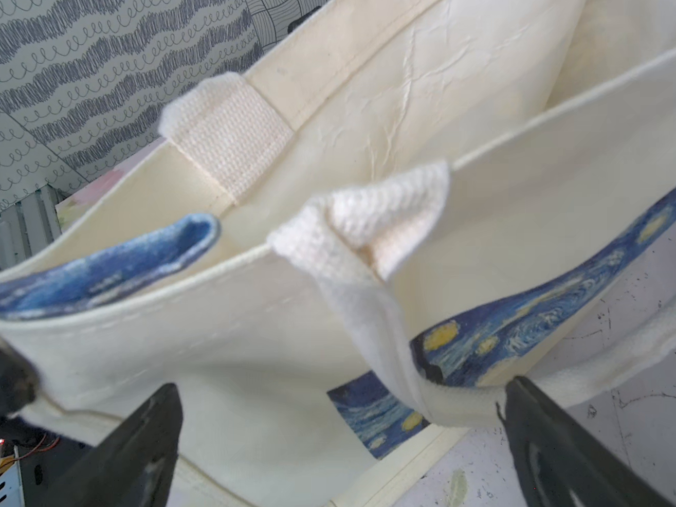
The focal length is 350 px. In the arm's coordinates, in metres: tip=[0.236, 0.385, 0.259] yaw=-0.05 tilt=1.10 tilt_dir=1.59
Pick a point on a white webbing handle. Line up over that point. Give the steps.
White webbing handle: at (383, 199)
Going straight down, the gripper lands at: (378, 450)
Offset right in the picture: about 0.015 m
Offset up in the picture: about 0.024 m
Picture right, in the arm's axes = (cos(yaw), sin(yaw)) = (cos(-0.05), sin(-0.05)) = (0.999, -0.050)
Picture up, in the arm's axes = (-sin(yaw), cos(yaw)) = (0.050, 0.999)
Move = offset right * picture right + offset up * picture up = 0.015 * (0.999, -0.050) + 0.024 * (0.050, 0.999) = (0.016, 0.023) m
Goal = tip + move = (0.236, 0.385) + (0.016, 0.023) = (0.252, 0.408) m
Length of the move = sqrt(0.016^2 + 0.023^2) = 0.028 m
Lined up already (within 0.02 m)? 0.028 >= 0.02, so no
